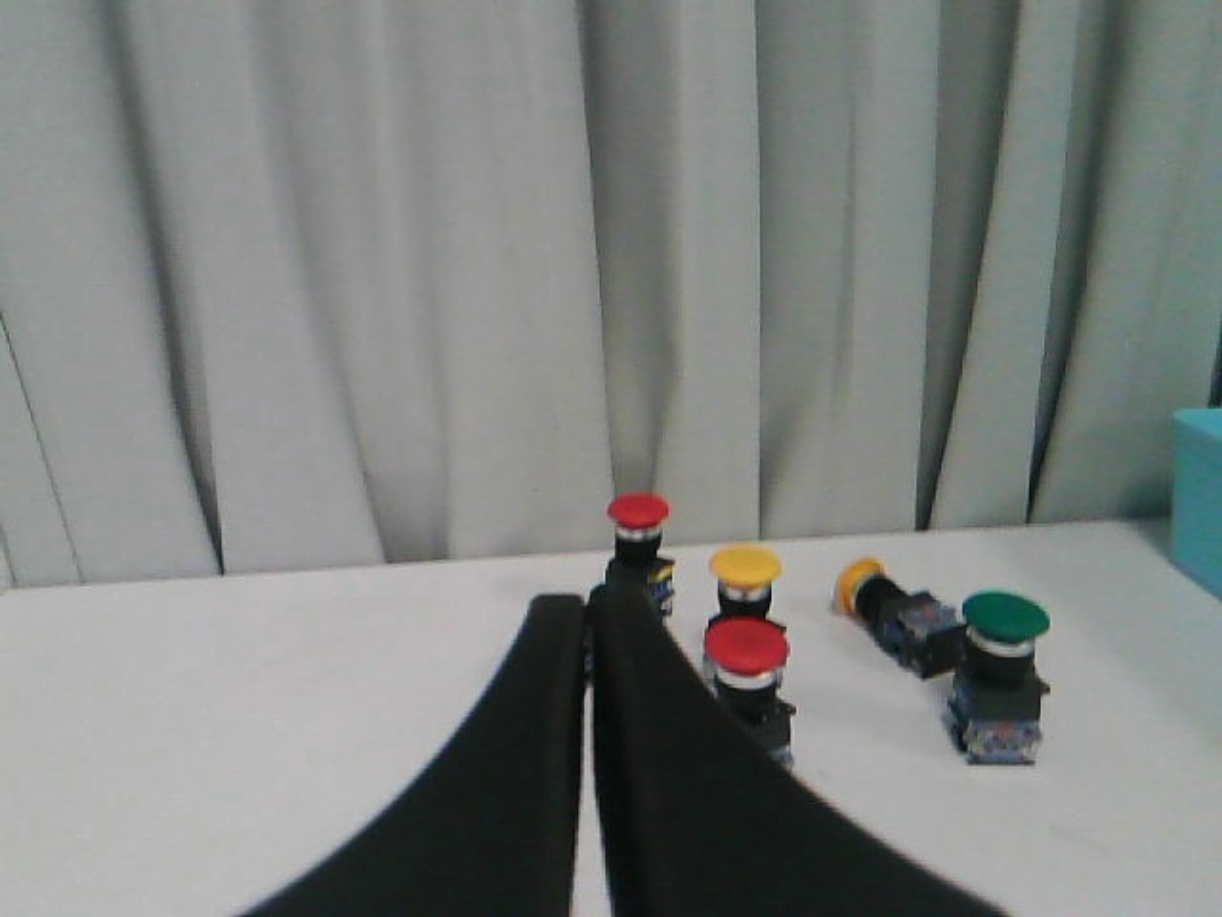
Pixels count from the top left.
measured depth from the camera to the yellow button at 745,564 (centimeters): 48.6
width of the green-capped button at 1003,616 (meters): 0.036
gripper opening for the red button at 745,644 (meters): 0.036
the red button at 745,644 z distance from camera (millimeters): 418
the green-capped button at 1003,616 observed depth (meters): 0.434
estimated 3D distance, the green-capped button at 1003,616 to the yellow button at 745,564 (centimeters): 12.3
